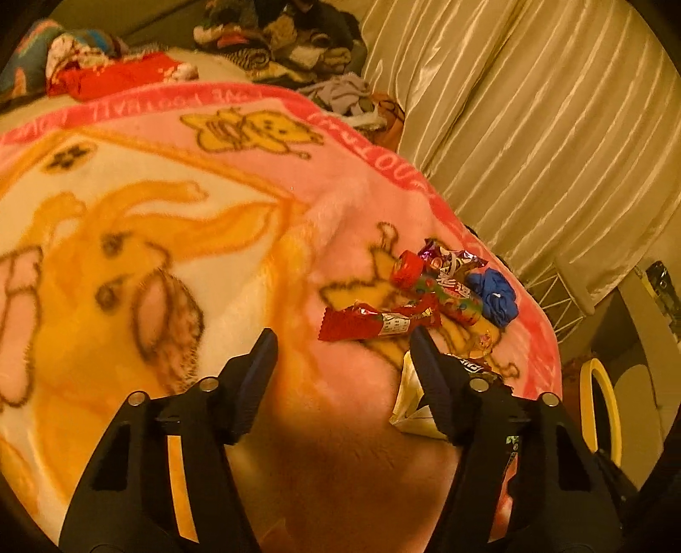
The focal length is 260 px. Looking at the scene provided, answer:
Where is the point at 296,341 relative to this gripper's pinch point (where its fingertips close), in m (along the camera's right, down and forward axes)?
(-0.025, 0.006, 0.015)

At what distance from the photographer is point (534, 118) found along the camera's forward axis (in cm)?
86.1

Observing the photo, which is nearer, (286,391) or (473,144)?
(286,391)

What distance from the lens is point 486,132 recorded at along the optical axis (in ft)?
3.516

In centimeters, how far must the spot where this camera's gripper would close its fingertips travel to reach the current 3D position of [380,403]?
5.3

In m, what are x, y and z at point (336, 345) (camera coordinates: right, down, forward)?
(-0.003, 0.046, 0.159)

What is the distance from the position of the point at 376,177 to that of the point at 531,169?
3.848 feet

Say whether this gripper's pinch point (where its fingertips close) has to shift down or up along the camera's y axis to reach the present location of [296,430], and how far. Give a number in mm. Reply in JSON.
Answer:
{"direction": "down", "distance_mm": 46}

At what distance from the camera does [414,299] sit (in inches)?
8.72

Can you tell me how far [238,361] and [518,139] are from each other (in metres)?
1.462

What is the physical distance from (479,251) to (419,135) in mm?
1133

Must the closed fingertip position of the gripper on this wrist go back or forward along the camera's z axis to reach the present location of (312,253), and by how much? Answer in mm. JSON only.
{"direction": "forward", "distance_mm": 58}

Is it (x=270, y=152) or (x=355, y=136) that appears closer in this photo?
(x=270, y=152)

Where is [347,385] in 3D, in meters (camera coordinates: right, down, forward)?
(0.004, 0.066, 0.142)

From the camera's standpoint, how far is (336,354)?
0.154 meters

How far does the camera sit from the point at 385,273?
0.764 feet

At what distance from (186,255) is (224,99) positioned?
44.2 centimetres

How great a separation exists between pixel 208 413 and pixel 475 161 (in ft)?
4.893

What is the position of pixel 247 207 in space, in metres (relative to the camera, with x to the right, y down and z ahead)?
(-0.082, -0.056, 0.217)

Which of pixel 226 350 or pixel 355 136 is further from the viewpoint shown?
pixel 355 136

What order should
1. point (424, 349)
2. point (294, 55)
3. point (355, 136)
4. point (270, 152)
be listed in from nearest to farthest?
point (424, 349)
point (270, 152)
point (355, 136)
point (294, 55)

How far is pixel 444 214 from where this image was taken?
33.7cm

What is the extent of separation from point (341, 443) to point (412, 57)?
1705 mm

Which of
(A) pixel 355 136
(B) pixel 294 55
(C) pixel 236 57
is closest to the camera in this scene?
(A) pixel 355 136

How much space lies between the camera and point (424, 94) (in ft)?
3.597

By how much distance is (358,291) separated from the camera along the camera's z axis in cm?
20.3

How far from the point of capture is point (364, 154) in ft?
1.296
